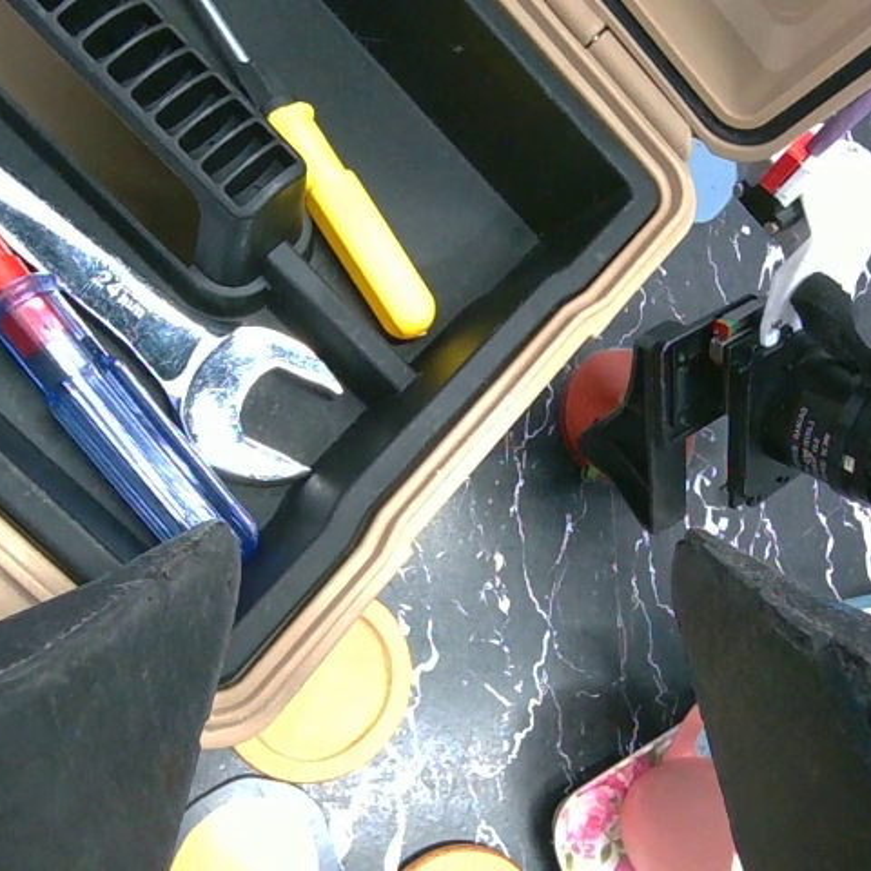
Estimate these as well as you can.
### Is the TCP nearer the blue screwdriver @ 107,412 or the tan toolbox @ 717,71?
blue screwdriver

### Which one are the fingertips closer to: the yellow-orange coaster @ 332,730 or the wrench?
wrench

